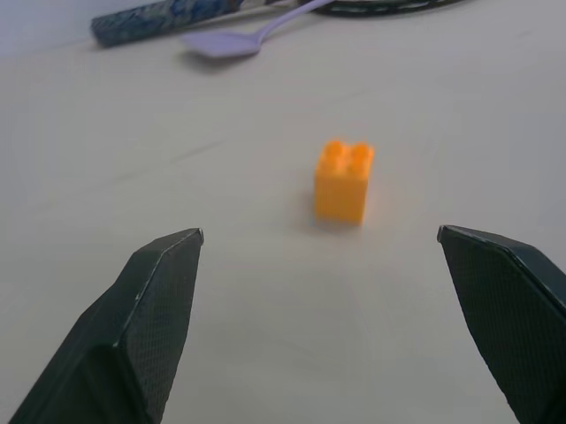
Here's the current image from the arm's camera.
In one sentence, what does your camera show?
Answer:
An orange studded toy block sits on a pale surface ahead of my two dark gripper fingers, with a few blurry objects behind it.
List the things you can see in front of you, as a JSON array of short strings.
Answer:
["orange toy block with studs", "light purple utensil", "dark blue cylindrical object", "black object at the top edge", "pale tabletop", "two dark gripper fingers"]
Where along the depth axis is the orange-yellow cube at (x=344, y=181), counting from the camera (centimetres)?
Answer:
17.8 centimetres
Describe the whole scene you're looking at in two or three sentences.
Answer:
I'm looking across a pale, mostly bare surface with a small orange studded block standing on it. My two dark gripper fingers are open at the lower left and lower right. Farther back, out of focus, are a light purple utensil, a dark blue cylindrical object and something black that is cut off by the top edge.
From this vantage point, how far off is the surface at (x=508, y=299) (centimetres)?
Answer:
7.0 centimetres
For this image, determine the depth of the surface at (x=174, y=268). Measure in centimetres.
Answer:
7.8 centimetres
